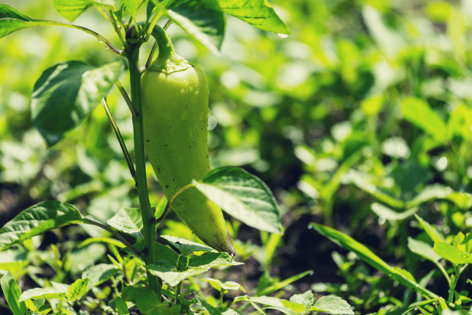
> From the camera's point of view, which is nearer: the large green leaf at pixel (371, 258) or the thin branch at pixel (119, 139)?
thin branch
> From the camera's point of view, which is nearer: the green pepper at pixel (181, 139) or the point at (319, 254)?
green pepper at pixel (181, 139)
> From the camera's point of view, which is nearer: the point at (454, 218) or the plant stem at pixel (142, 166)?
plant stem at pixel (142, 166)
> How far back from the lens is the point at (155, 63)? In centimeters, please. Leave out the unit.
34.6
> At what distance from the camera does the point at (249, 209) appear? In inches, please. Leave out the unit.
12.4
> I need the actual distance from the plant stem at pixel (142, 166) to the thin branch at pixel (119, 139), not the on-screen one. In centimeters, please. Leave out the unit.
2.3
